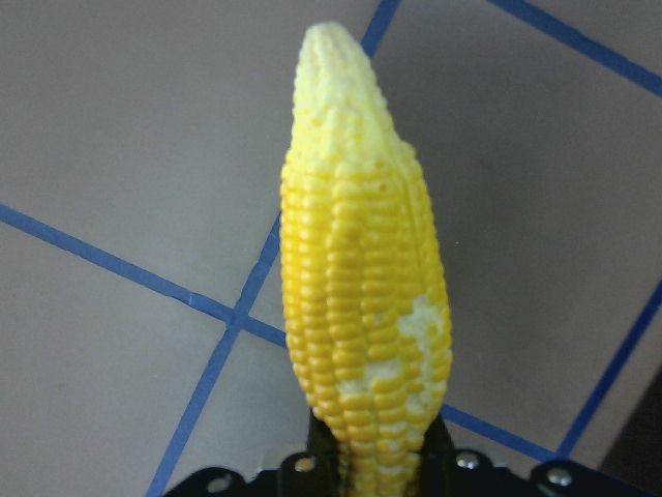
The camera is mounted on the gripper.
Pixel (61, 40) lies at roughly 10.8 inches from the camera.
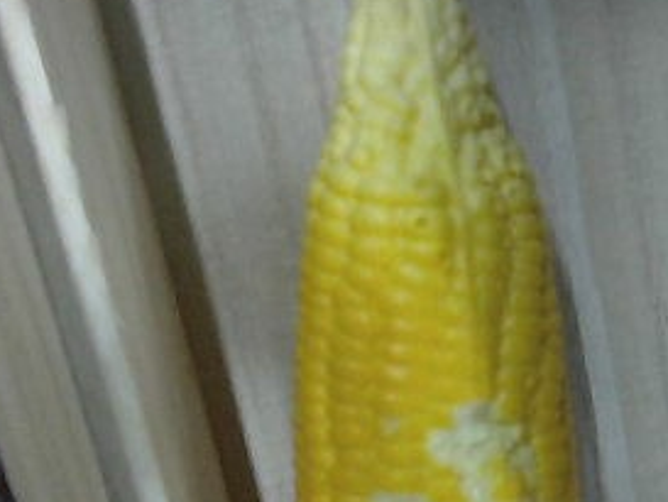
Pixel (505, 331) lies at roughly 7.1 inches from the camera.
